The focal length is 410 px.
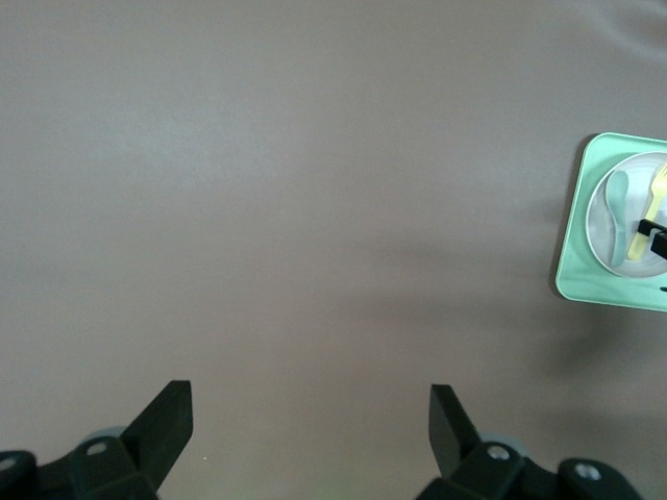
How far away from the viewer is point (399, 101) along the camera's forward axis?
1.974ft

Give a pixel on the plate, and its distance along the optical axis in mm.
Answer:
(602,224), 635 mm

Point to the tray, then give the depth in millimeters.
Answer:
[579, 239], 640 millimeters

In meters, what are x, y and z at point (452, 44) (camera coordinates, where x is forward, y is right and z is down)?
(0.593, 0.172, -0.311)

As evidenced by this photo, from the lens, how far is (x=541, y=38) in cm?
59.7

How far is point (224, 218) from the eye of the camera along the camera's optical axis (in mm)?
615

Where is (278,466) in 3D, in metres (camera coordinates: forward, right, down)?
(0.681, -0.098, 0.359)

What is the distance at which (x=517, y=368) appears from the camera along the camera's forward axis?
0.674m

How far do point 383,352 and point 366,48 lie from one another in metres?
0.469

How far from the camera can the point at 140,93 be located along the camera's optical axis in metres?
0.583

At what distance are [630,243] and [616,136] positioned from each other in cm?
16.9

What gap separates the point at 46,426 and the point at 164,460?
27.63 inches

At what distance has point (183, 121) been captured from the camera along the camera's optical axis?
0.591 m

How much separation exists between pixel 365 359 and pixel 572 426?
0.386 m

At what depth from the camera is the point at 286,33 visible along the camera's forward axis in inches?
22.83

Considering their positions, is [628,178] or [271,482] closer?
[628,178]

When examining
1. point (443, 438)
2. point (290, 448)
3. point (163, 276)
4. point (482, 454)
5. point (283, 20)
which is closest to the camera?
point (482, 454)

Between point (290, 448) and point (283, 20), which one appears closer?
point (283, 20)

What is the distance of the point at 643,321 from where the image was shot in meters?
0.672
